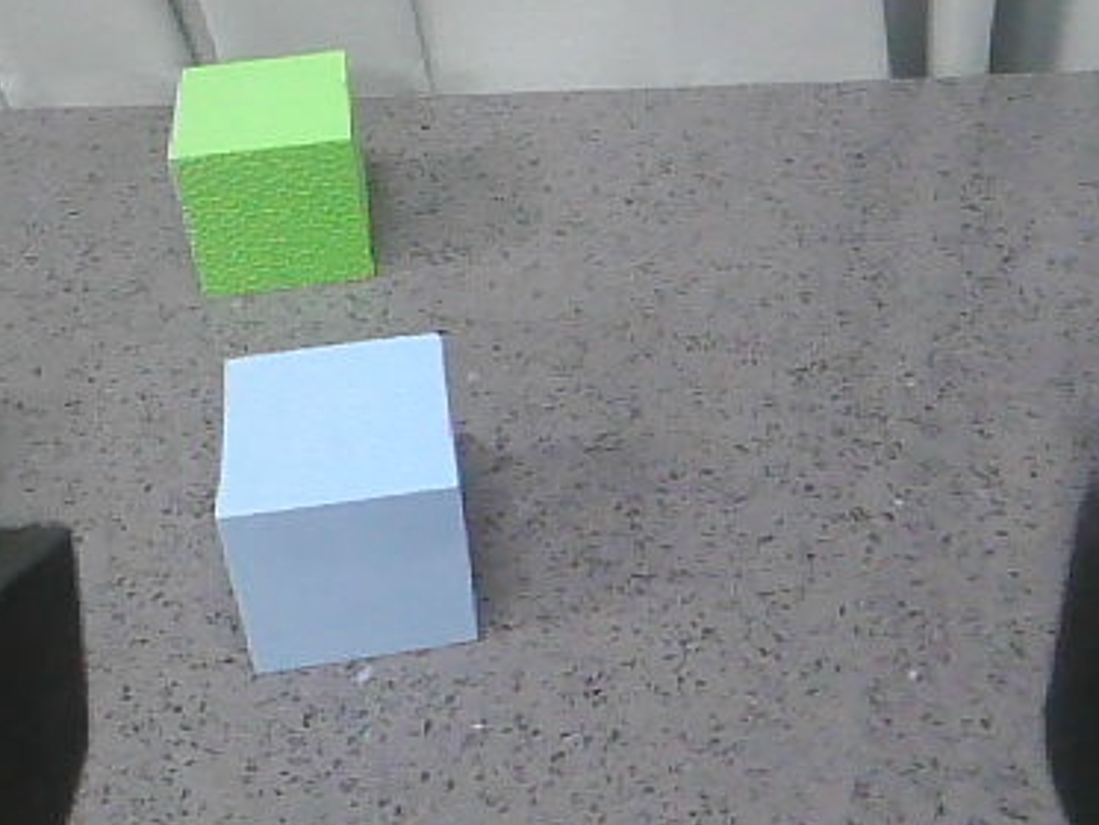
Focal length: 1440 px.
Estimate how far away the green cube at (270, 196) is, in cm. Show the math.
Physical size ≈ 8.2 cm
Edges: (254, 63), (282, 288)
Size in pixels = √((282 - 254)² + (288 - 63)²) = 227 px
Depth = focal length · physical size / size in pixels = 1440 · 8.2 / 227 = 52.0 cm
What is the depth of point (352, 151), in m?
0.490
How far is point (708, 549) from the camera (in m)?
0.413
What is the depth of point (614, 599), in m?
0.401
